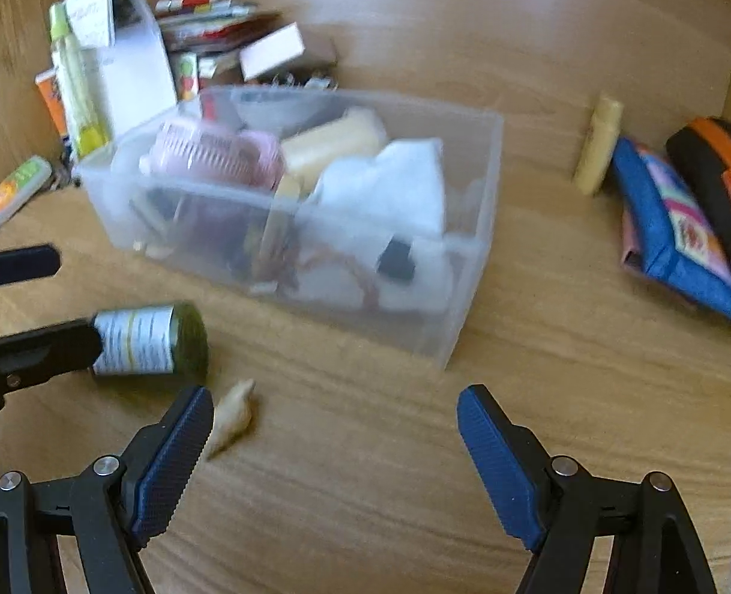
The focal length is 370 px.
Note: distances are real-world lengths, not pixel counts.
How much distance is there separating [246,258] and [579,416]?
0.19 meters

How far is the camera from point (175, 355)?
14.1 centimetres

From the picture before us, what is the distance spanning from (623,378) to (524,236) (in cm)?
12.8

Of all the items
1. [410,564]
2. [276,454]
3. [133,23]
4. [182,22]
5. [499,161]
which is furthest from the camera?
[182,22]

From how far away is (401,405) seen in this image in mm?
168

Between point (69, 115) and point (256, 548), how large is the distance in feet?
1.51

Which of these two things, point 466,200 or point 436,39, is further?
point 436,39

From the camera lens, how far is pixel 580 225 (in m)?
0.28

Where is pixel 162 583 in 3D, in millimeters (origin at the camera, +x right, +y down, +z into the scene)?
(-79, 117, 100)

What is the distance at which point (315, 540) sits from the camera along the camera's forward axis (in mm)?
123

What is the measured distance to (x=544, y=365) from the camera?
0.18 metres

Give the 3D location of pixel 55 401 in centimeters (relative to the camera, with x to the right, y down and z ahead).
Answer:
(-17.2, 6.0, 14.8)

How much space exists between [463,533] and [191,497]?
0.12 metres

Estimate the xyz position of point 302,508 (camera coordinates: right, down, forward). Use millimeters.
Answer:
(-24, 86, 132)

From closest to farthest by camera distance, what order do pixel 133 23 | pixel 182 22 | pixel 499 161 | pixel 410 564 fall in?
1. pixel 410 564
2. pixel 499 161
3. pixel 133 23
4. pixel 182 22

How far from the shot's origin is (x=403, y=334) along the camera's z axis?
0.18 meters

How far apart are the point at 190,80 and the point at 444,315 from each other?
0.33m

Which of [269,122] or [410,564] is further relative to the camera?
[269,122]

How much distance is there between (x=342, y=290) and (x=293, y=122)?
7.59 inches

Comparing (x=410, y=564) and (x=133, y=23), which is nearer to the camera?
(x=410, y=564)

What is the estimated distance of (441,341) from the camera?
0.17 metres

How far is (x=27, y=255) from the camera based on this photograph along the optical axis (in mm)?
132

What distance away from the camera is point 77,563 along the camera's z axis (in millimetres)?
94
